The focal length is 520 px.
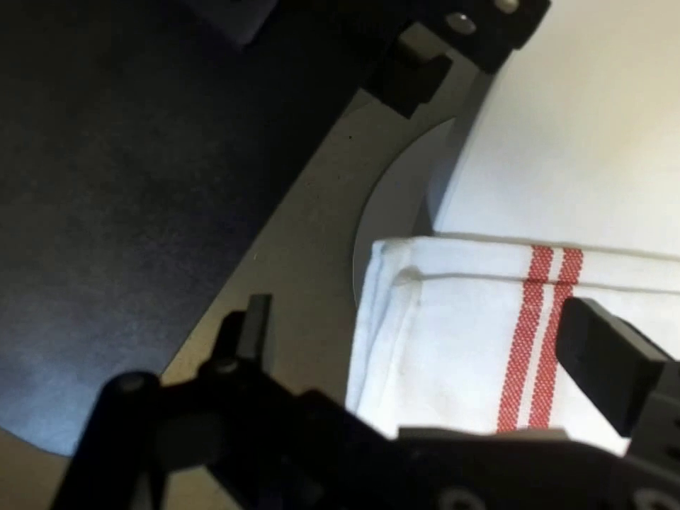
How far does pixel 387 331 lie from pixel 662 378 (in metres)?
0.103

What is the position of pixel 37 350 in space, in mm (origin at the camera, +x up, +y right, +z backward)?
(-34, -109, -181)

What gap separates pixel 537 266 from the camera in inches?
8.77

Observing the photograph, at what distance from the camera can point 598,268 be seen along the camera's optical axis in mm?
229

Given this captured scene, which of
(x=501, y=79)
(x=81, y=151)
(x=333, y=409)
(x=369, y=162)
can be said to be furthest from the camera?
(x=369, y=162)

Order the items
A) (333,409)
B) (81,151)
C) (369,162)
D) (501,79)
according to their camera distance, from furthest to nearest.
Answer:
(369,162), (501,79), (81,151), (333,409)

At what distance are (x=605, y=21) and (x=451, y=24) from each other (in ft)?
0.321

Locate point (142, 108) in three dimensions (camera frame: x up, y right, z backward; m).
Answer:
(0.051, -0.069, -0.178)

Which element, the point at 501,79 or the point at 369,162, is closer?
the point at 501,79

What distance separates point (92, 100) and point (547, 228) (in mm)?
183

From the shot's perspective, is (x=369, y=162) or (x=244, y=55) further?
(x=369, y=162)

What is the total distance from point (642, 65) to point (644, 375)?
0.149 meters

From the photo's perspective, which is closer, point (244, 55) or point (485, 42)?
point (485, 42)

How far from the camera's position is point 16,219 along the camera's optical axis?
0.175m

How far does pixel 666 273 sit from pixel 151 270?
0.216 meters

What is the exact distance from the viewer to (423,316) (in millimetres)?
214

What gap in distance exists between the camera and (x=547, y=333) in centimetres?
22.6

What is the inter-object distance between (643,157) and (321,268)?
817mm

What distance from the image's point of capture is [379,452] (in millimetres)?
84

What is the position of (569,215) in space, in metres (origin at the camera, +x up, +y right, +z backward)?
(0.016, 0.096, -0.223)

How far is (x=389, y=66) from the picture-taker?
205 mm

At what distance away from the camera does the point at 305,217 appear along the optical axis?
97.0 cm

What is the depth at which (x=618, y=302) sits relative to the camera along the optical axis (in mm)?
232
